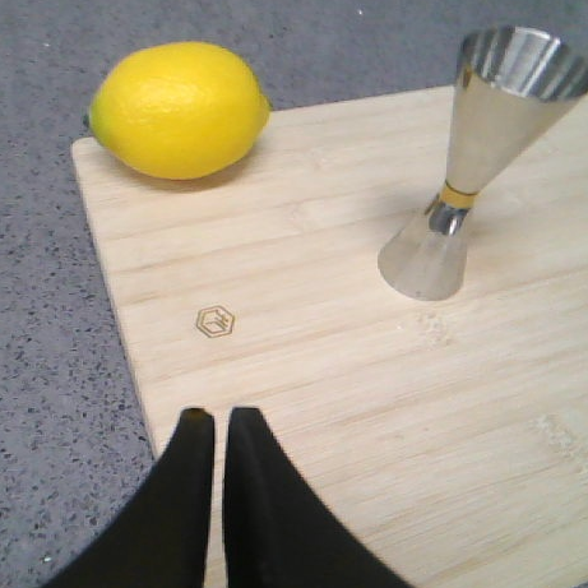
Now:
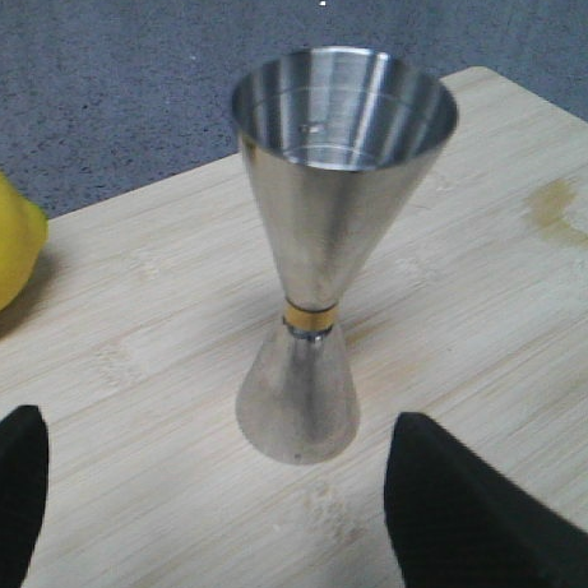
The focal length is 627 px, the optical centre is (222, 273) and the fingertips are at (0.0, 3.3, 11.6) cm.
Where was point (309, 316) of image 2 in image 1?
[458, 196]
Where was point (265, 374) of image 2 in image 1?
[411, 234]
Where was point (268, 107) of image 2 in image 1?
[480, 56]
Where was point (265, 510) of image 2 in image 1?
[393, 318]
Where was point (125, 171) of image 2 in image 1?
[300, 92]
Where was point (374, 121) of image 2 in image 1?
[537, 78]
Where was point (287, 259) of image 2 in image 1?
[462, 151]
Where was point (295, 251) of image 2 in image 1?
[470, 145]
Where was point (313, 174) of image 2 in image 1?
[503, 96]
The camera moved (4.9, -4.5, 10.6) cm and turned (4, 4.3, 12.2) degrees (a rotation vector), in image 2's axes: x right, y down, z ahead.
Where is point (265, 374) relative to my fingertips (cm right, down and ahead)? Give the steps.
In image 1: (411, 234)
Lens distortion: small
With the camera's turn undone = (411, 234) rotated by (-4, -4.3, -12.2) degrees = (353, 245)
Parallax in y = 245 − 374 = -129 px
Pixels from centre = 245 − 273 = -28 px
Depth = (focal length × move down − pixels from centre × move ahead) ÷ parallax = (627 × (-4.5) − (-28) × 10.6) ÷ (-129) = (-2821.5 − (-296.8)) ÷ (-129) = -2524.7 ÷ (-129) = 19.6 cm
Right of the camera = (x − centre x) × depth ÷ focal length = (265 − 222) × 19.6 ÷ 627 = 1.3 cm
Down from the camera = (y − centre y) × depth ÷ focal length = (374 − 273) × 19.6 ÷ 627 = 3.2 cm
From the fingertips = (right, down, depth) − fingertips = (1.3, 3.2, 19.6) − (0.0, 3.3, 11.6) = (1.3, -0.1, 8.0) cm
Between the fingers? no
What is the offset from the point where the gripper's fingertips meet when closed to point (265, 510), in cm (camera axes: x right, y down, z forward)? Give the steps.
In image 1: (393, 318)
Lens distortion: small
With the camera's turn undone = (393, 318) rotated by (-4, -4.3, -12.2) degrees = (355, 329)
Parallax in y = 329 − 510 = -181 px
Pixels from centre = 329 − 273 = 56 px
Depth = (focal length × move down − pixels from centre × move ahead) ÷ parallax = (627 × (-4.5) − 56 × 10.6) ÷ (-181) = (-2821.5 − 593.6) ÷ (-181) = -3415.1 ÷ (-181) = 18.9 cm
Right of the camera = (x − centre x) × depth ÷ focal length = (265 − 222) × 18.9 ÷ 627 = 1.3 cm
Down from the camera = (y − centre y) × depth ÷ focal length = (510 − 273) × 18.9 ÷ 627 = 7.1 cm
From the fingertips = (right, down, depth) − fingertips = (1.3, 7.1, 18.9) − (0.0, 3.3, 11.6) = (1.3, 3.8, 7.3) cm
Between the fingers? no
